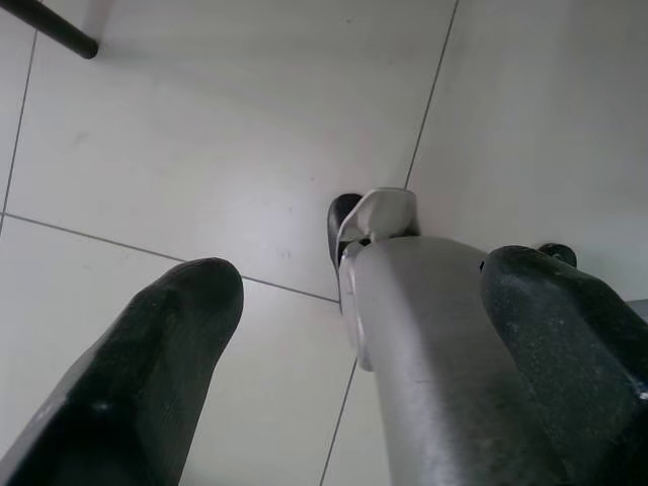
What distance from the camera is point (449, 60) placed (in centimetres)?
58.5

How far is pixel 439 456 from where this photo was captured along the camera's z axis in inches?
3.94

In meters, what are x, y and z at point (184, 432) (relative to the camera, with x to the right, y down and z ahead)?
(-0.026, 0.034, 0.074)

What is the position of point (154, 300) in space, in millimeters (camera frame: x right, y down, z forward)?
(-30, 10, 72)

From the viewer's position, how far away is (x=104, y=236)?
61.5cm

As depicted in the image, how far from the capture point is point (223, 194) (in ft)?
1.986

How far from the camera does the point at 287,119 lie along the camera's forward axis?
59.8 centimetres

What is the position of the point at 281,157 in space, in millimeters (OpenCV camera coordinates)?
(-67, -123, 602)

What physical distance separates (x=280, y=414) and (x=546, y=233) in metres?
0.483

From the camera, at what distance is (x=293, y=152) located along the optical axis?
601mm

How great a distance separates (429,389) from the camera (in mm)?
111

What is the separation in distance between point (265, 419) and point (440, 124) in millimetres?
515

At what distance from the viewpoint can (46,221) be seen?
0.615 metres

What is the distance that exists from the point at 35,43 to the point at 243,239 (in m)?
0.406

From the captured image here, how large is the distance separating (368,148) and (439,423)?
1.725ft

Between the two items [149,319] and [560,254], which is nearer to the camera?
[149,319]

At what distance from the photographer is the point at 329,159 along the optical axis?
60.1 centimetres

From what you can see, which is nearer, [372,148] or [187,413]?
[187,413]

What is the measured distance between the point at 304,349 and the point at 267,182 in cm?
25.6

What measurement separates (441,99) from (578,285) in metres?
0.571
